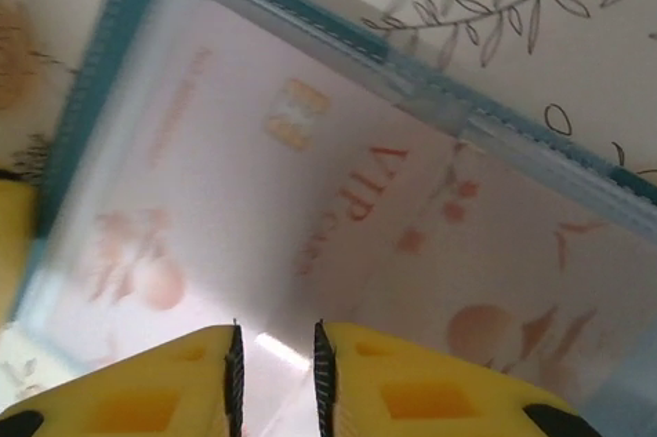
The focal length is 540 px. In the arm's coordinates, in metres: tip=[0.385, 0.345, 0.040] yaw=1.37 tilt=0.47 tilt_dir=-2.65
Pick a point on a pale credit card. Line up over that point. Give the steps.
Pale credit card: at (242, 157)
Spot straight below the gripper: (299, 320)
Error right in the image ≈ -0.011 m
Error up in the image ≈ 0.031 m
Image right, in the arm's axes = (cos(yaw), sin(yaw)) = (cos(1.37), sin(1.37)) = (0.199, 0.980)
Image up, in the arm's axes = (-sin(yaw), cos(yaw)) = (-0.980, 0.199)
Move = error right × image right + error up × image up = -0.011 × (0.199, 0.980) + 0.031 × (-0.980, 0.199) = (-0.033, -0.005) m
Target = tip + move = (0.385, 0.345) + (-0.033, -0.005) = (0.352, 0.340) m
Distance to move = √((-0.033)² + (-0.005)²) = 0.033 m
Lined up already (within 0.02 m)? 0.033 ≥ 0.02, so no
